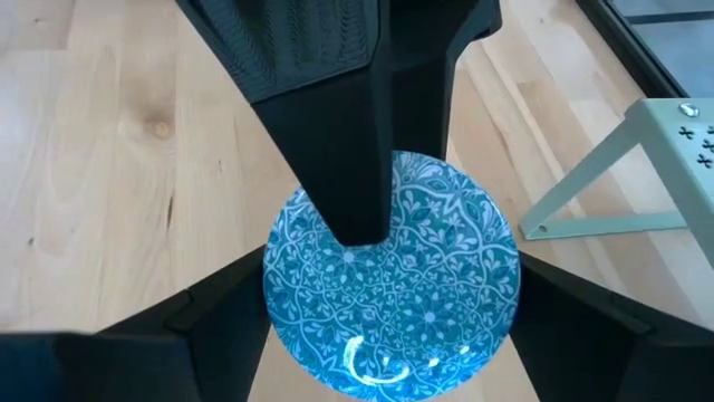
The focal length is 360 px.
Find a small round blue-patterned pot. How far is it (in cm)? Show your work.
Position in the image: (393, 310)
Edge pixels: (275, 327), (512, 237)
Size in pixels = sqrt((512 - 275)^2 + (327 - 237)^2) = 254 px
Real size: about 6.2 cm
Depth = focal length * real size / size in pixels = 360 * 6.2 / 254 = 8.8 cm
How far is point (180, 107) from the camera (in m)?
0.310
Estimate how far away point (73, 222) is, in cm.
25.4
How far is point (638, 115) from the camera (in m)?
0.183
